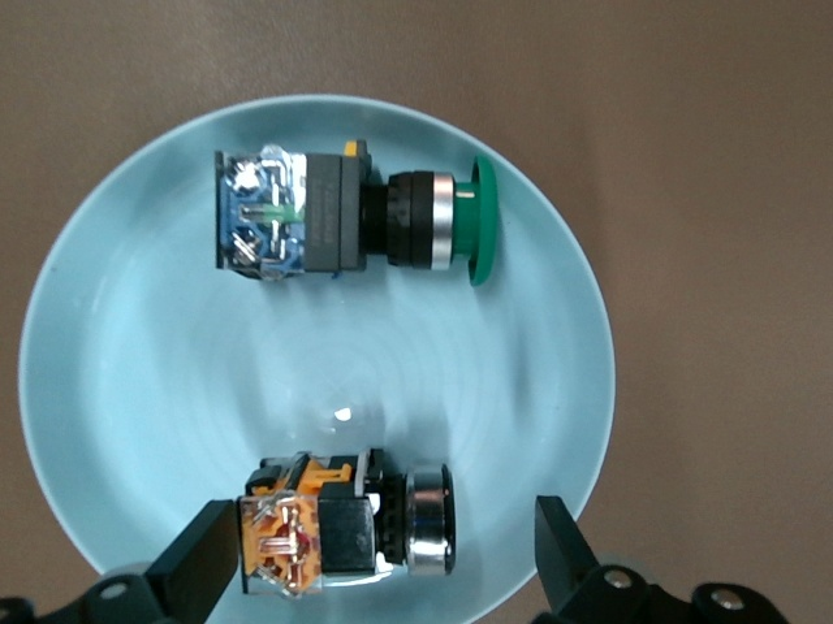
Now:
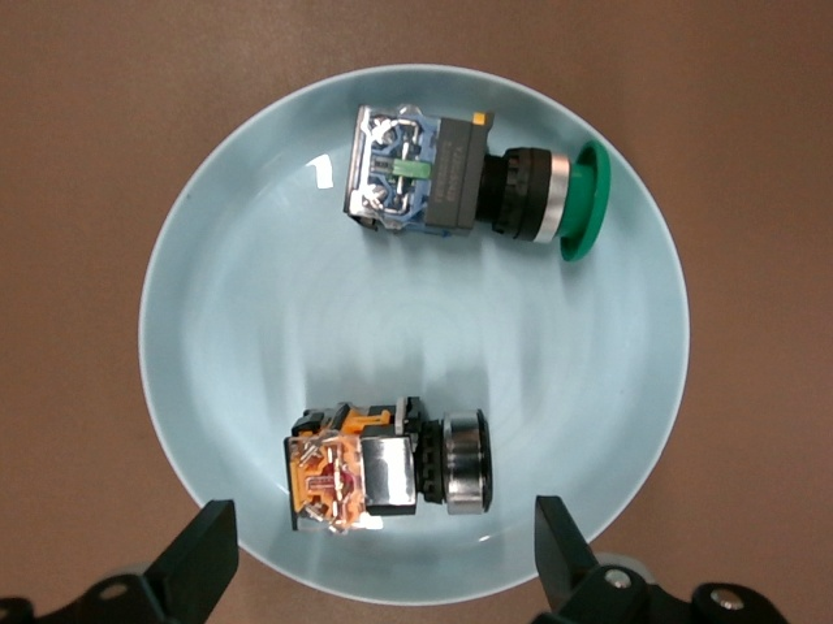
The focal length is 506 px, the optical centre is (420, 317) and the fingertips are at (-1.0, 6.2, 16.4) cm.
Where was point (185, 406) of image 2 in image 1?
[92, 479]
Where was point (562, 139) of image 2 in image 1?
[452, 155]
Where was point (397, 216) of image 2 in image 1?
[277, 265]
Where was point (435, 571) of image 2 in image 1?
[404, 621]
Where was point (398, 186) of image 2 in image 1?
[274, 232]
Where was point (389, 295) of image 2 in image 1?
[297, 341]
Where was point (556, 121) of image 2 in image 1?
[440, 137]
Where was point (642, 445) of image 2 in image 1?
[581, 462]
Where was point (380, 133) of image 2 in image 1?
[246, 178]
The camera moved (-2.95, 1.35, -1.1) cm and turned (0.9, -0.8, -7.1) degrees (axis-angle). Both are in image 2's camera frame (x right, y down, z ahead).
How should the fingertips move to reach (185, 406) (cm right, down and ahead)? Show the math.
Match in image 1: (92, 479)
Lens distortion: small
With the camera's turn undone = (92, 479) rotated by (-0.9, 0.8, 7.1) degrees = (83, 445)
Parallax in x = 83 - 185 = -102 px
Pixels from centre = 83 - 420 = -337 px
Depth = (focal length × move right - pixels from centre × move ahead) / parallax = (506 × (-2.95) - (-337) × (-1.1)) / (-102) = (-1492.7 - 370.7) / (-102) = -1863.4 / (-102) = 18.3 cm
Right of the camera = (x - centre x) × depth / focal length = (185 - 420) × 18.3 / 506 = -8.5 cm
Down from the camera = (y - centre y) × depth / focal length = (406 - 317) × 18.3 / 506 = 3.2 cm
Offset = (right, down, depth) - fingertips = (-8.5, 3.2, 18.3) - (-1.0, 6.2, 16.4) = (-7.5, -3.0, 1.9) cm
Is that point where the fingertips would close? no
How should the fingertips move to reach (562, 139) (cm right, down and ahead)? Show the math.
Match in image 1: (452, 155)
Lens distortion: small
With the camera's turn undone = (452, 155) rotated by (-0.9, 0.8, 7.1) degrees = (478, 169)
Parallax in x = 478 - 562 = -84 px
Pixels from centre = 478 - 420 = 58 px
Depth = (focal length × move right - pixels from centre × move ahead) / parallax = (506 × (-2.95) - 58 × (-1.1)) / (-84) = (-1492.7 - (-63.8)) / (-84) = -1428.9 / (-84) = 17.0 cm
Right of the camera = (x - centre x) × depth / focal length = (562 - 420) × 17.0 / 506 = 4.8 cm
Down from the camera = (y - centre y) × depth / focal length = (139 - 317) × 17.0 / 506 = -6.0 cm
Offset = (right, down, depth) - fingertips = (4.8, -6.0, 17.0) - (-1.0, 6.2, 16.4) = (5.8, -12.2, 0.6) cm
Is that point where the fingertips would close? no
